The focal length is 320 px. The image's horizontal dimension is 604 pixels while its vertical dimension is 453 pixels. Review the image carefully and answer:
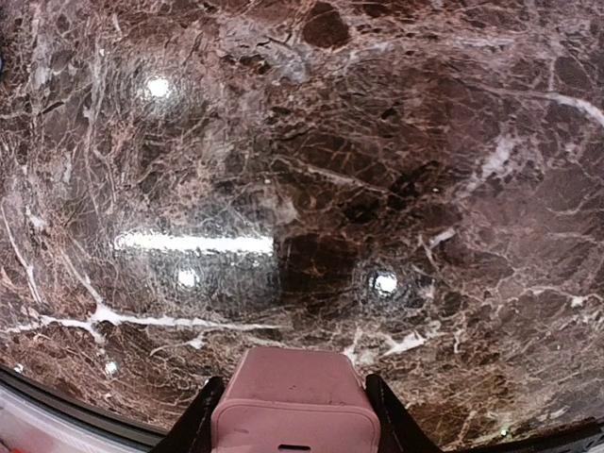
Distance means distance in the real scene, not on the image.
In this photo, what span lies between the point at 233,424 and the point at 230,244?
76 millimetres

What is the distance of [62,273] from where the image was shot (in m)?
0.154

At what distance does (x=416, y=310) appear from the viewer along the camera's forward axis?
0.130 meters

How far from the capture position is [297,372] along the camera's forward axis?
0.286 feet

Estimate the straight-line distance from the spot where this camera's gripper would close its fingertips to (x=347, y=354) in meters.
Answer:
0.058

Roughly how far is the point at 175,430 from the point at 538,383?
0.198 meters

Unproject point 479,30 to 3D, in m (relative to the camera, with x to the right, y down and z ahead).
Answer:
(0.065, -0.069, 0.086)

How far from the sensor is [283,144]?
0.112 m

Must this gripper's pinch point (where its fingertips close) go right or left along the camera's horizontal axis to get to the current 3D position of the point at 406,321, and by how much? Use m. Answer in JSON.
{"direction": "right", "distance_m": 0.050}

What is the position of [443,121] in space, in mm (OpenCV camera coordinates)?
(52, -37, 101)

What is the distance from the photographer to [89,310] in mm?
161

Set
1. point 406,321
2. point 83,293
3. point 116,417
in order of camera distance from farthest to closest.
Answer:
point 116,417 > point 83,293 > point 406,321

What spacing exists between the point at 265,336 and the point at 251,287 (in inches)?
1.10

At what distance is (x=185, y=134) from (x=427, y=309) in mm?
123

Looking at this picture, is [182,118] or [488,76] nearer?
[488,76]

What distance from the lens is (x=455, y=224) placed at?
114 mm

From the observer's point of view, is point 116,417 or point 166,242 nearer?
point 166,242

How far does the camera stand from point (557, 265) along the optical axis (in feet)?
0.371

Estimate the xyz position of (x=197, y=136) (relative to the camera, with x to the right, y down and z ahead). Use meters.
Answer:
(-0.036, -0.034, 0.115)

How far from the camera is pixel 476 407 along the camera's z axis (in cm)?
15.1

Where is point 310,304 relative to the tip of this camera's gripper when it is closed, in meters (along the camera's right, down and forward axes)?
(0.007, -0.019, 0.043)

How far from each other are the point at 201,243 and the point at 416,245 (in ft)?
0.287

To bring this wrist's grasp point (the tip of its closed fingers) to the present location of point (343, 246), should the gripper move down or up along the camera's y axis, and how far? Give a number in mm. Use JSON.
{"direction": "up", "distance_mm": 44}

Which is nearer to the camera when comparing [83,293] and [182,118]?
[182,118]

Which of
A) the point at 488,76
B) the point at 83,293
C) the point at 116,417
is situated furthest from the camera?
the point at 116,417

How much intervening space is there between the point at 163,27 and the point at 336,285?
0.124 meters

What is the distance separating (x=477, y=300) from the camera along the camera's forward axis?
0.411 ft
